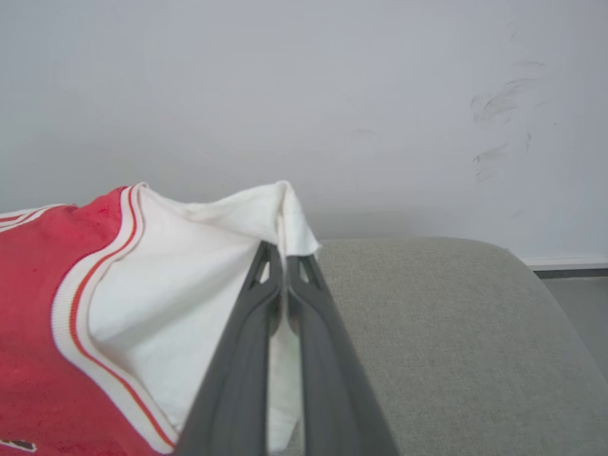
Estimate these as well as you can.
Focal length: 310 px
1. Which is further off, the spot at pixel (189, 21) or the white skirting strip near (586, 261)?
The white skirting strip near (586, 261)
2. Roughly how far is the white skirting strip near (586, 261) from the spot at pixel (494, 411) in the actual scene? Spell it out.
Six hundred seventy-four millimetres
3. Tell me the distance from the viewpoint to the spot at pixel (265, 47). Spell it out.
Three hundred seventy-eight millimetres
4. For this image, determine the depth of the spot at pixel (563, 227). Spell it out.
Six hundred fifty-three millimetres
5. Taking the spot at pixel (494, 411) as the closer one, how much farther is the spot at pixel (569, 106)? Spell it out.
One hundred eighty-one millimetres
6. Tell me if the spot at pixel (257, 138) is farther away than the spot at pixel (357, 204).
No
